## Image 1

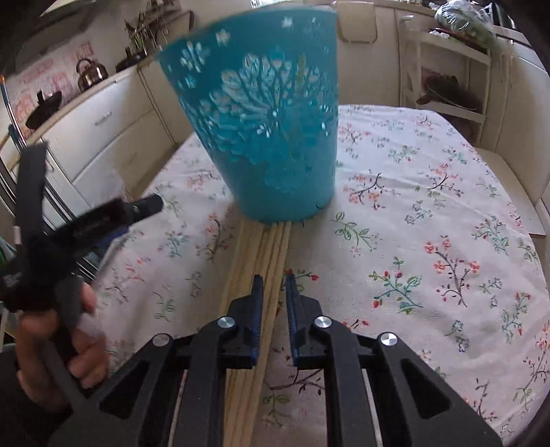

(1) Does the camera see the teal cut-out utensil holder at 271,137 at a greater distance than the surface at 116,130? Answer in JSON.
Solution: {"answer": false}
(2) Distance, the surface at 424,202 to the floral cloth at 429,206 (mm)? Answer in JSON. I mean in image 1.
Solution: {"answer_mm": 6}
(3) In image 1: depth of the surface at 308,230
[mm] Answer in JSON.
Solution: {"answer_mm": 172}
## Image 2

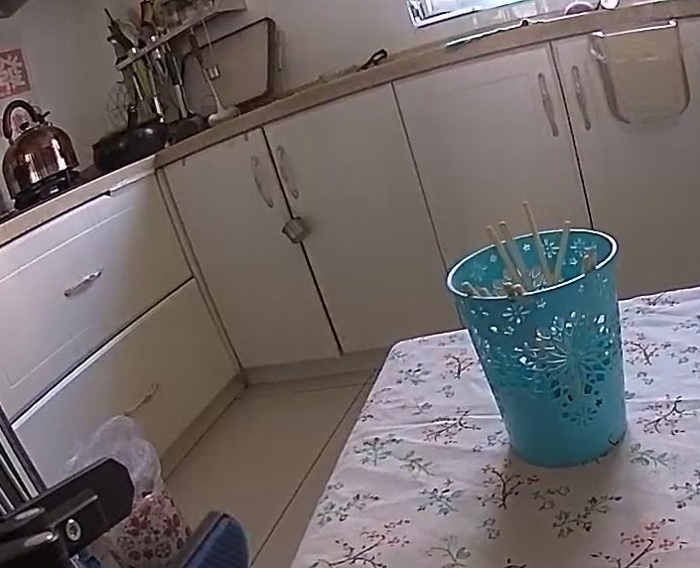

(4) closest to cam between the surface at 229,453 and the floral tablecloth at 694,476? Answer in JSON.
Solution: {"answer": "floral tablecloth at 694,476"}
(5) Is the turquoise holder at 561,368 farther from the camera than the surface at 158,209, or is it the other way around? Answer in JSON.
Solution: {"answer": "surface at 158,209"}
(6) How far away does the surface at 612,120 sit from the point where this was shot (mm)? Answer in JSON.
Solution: {"answer_mm": 1181}
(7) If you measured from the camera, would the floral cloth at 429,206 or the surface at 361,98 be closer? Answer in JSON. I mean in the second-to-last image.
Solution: {"answer": "floral cloth at 429,206"}
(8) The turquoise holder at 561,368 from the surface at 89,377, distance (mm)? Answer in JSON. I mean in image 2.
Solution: {"answer_mm": 1246}
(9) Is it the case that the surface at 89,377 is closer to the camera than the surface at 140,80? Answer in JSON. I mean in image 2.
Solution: {"answer": true}
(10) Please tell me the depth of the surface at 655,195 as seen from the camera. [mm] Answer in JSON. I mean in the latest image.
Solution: {"answer_mm": 1201}
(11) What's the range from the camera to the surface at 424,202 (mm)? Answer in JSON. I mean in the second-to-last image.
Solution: {"answer_mm": 161}
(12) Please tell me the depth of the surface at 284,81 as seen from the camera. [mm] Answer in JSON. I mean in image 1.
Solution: {"answer_mm": 90}
